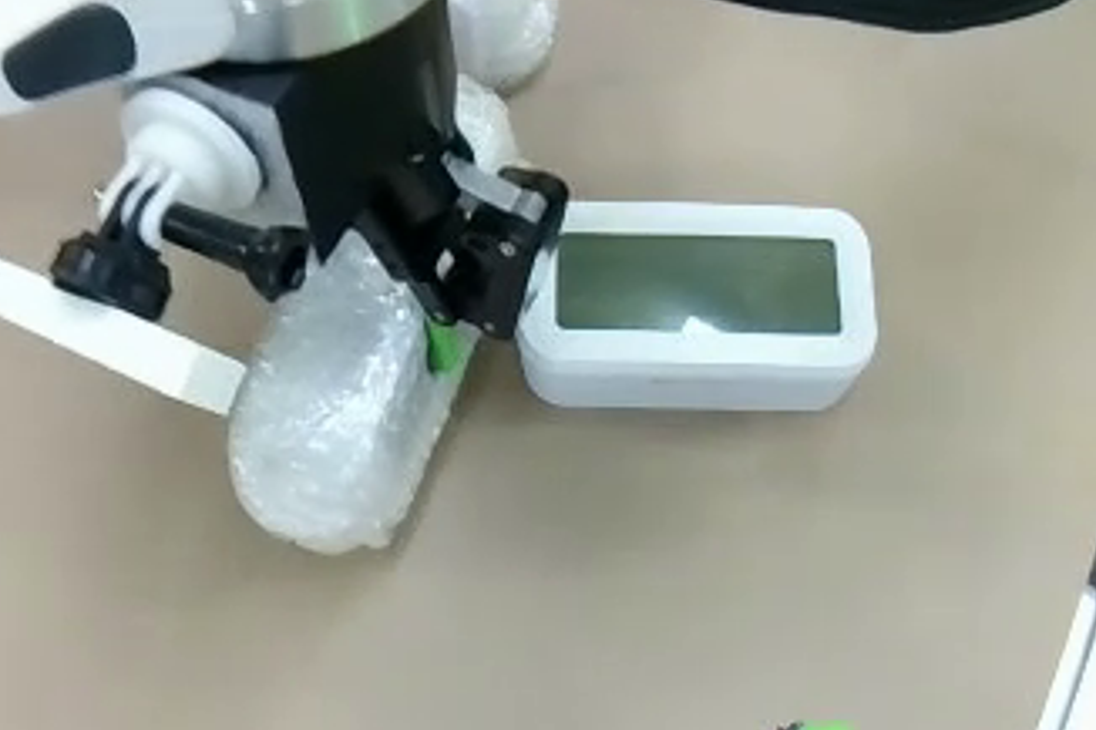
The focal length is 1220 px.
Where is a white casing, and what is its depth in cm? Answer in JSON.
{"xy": [694, 371], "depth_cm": 44.0}
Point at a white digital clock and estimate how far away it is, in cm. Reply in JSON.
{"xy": [737, 307], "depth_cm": 44.1}
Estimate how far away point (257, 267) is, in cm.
28.2
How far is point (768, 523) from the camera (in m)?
0.46
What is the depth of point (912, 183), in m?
0.50
